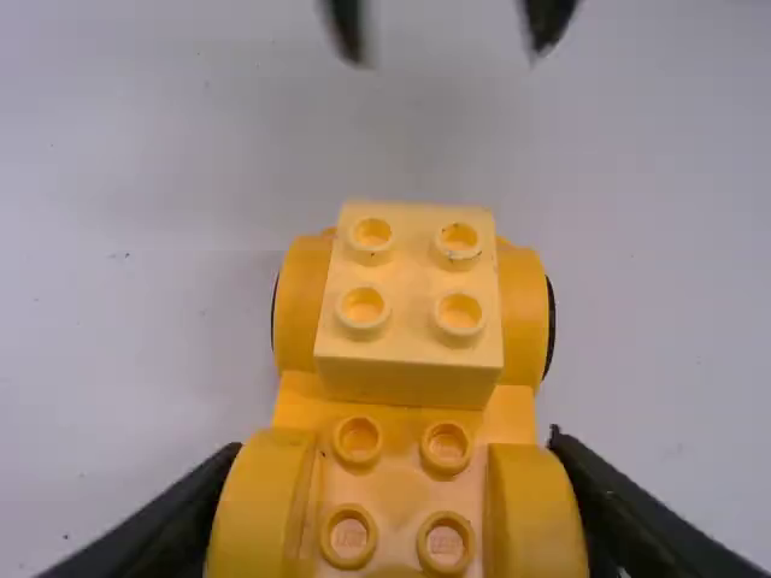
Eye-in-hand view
<question>How far are the gripper fingertips from the pale block at pixel <411, 279>?
[A] 1.4 cm
[B] 2.3 cm
[C] 3.8 cm</question>
<answer>[C] 3.8 cm</answer>
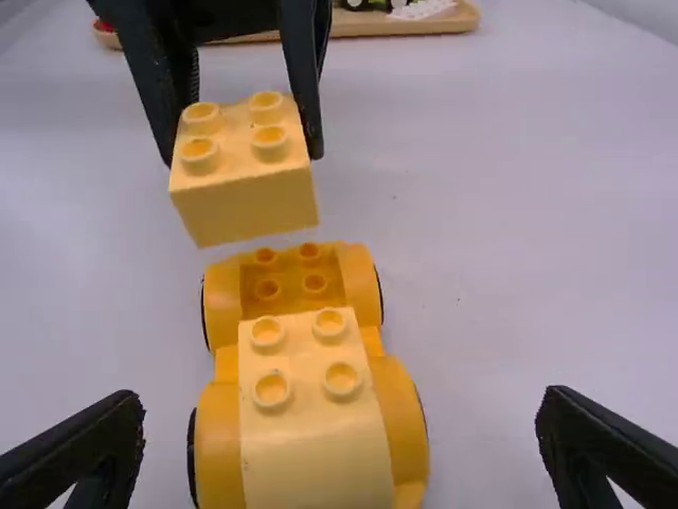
<question>How far are the gripper fingertips from the smooth pale-yellow brick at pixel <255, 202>?
[A] 2.5 cm
[B] 5.2 cm</question>
<answer>[B] 5.2 cm</answer>
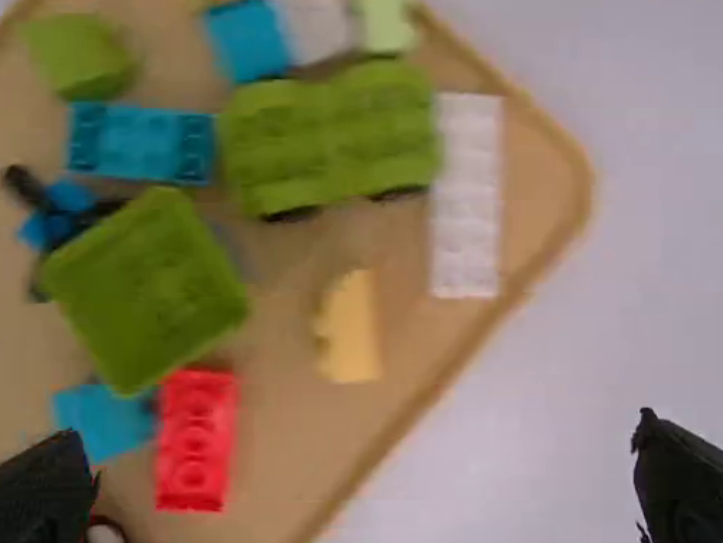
<question>How far are the gripper fingertips from the green box-like block at pixel <147, 290>?
[A] 25.1 cm
[B] 11.9 cm
[C] 17.2 cm</question>
<answer>[C] 17.2 cm</answer>
